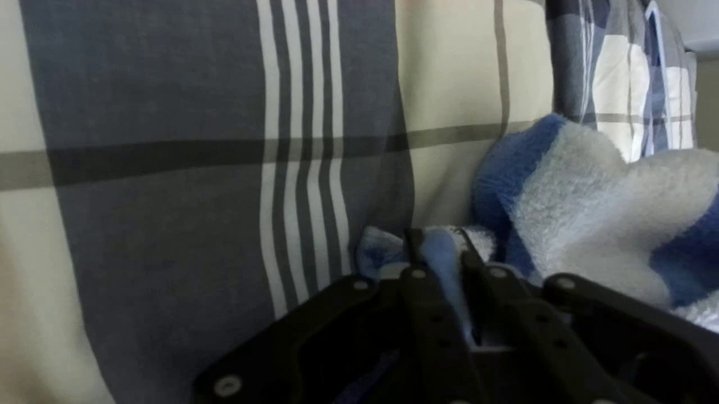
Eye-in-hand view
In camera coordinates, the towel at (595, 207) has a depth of 0.17m.
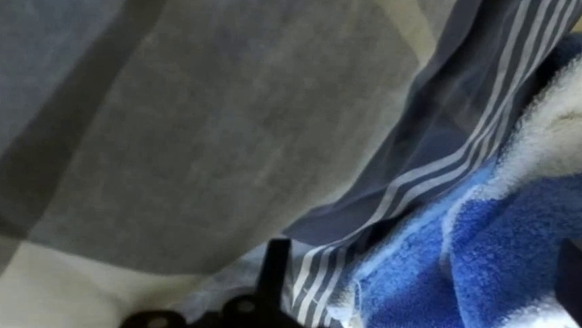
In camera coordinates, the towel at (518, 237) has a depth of 0.19m.
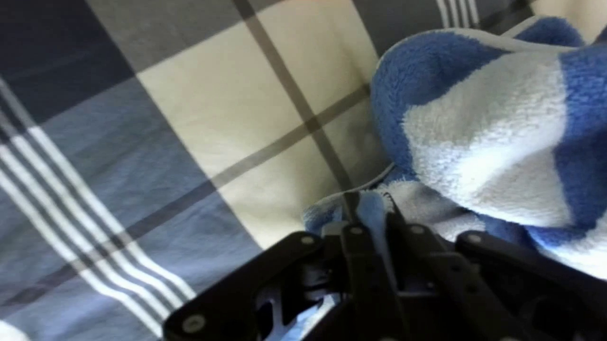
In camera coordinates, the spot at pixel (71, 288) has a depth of 0.23m.
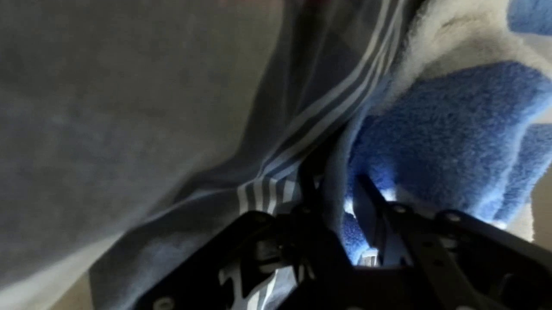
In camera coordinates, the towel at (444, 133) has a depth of 0.14m.
